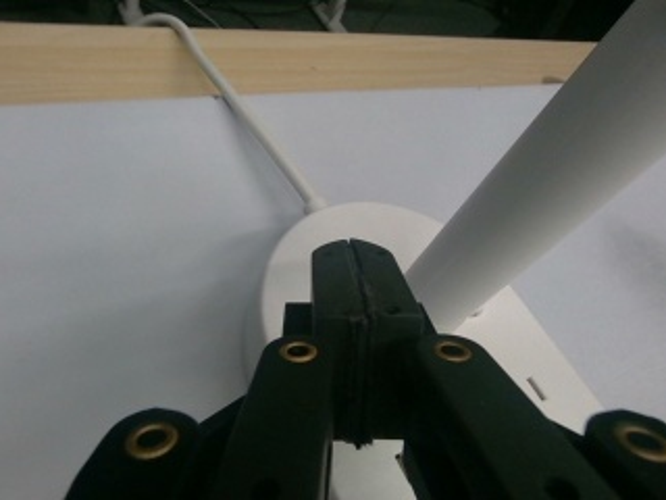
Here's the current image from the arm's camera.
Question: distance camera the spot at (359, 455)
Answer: about 10.9 centimeters

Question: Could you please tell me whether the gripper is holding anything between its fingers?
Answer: No, the gripper's fingers appear to be closed together with nothing held between them.

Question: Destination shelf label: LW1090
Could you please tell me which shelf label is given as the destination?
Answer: The destination shelf label is LW1090.

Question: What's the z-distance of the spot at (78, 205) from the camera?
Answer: about 16.5 centimeters

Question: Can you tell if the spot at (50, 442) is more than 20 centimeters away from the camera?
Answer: no

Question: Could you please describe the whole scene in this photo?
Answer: A dark gripper with brass-coloured rings at its joints reaches over a white object with a rounded base and a thick, slanted post. A white cable runs from the base across a pale surface towards a light wooden edge. The area beyond the edge is dark, with some more cables visible.

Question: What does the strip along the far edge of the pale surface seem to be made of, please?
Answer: Light-coloured wood

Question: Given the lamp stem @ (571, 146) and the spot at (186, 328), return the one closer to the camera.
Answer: the lamp stem @ (571, 146)

